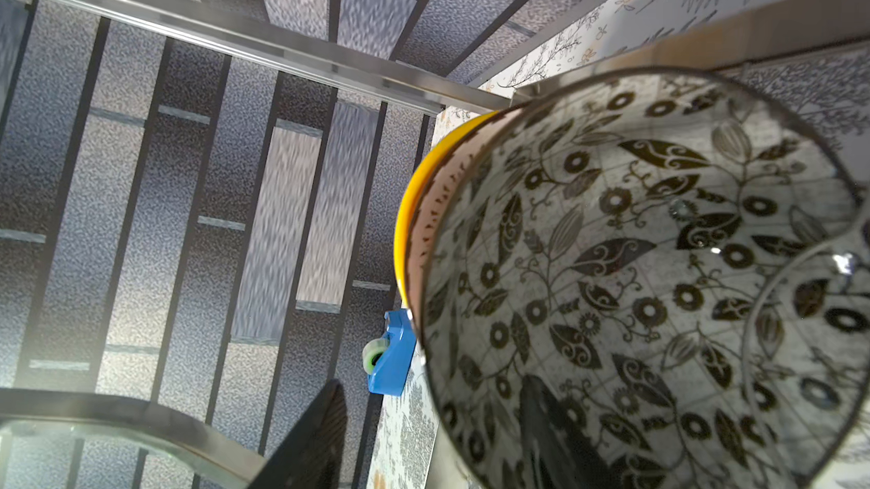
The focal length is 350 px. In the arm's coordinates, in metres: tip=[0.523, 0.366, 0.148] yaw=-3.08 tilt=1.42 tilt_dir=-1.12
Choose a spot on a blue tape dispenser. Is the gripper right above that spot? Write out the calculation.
Blue tape dispenser: at (390, 354)
Spot straight below the gripper: (468, 401)
Offset right in the picture ≈ -0.412 m
Offset up in the picture ≈ 0.138 m
Picture right, in the arm's axes = (cos(yaw), sin(yaw)) = (cos(-3.08), sin(-3.08)) = (-0.998, -0.062)
Picture up, in the arm's axes = (-sin(yaw), cos(yaw)) = (0.062, -0.998)
Move = offset right × picture right + offset up × picture up = -0.412 × (-0.998, -0.062) + 0.138 × (0.062, -0.998) = (0.420, -0.112) m
New position = tip + move = (0.523, 0.366) + (0.420, -0.112) = (0.943, 0.254) m
Distance to move = √(0.420² + (-0.112)²) = 0.435 m
Lined up (within 0.02 m)? 0.435 ≥ 0.02, so no
